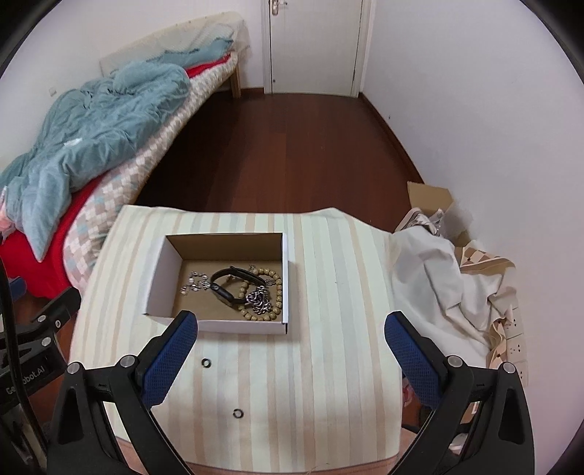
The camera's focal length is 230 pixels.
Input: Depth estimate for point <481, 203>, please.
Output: 61.0 cm.
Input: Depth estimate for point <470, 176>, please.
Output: 65.3 cm.
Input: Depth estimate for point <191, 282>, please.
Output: 32.9 cm.
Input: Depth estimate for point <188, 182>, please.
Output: 110.3 cm.
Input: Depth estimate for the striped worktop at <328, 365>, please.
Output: 27.0 cm.
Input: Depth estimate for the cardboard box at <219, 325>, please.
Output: 24.8 cm.
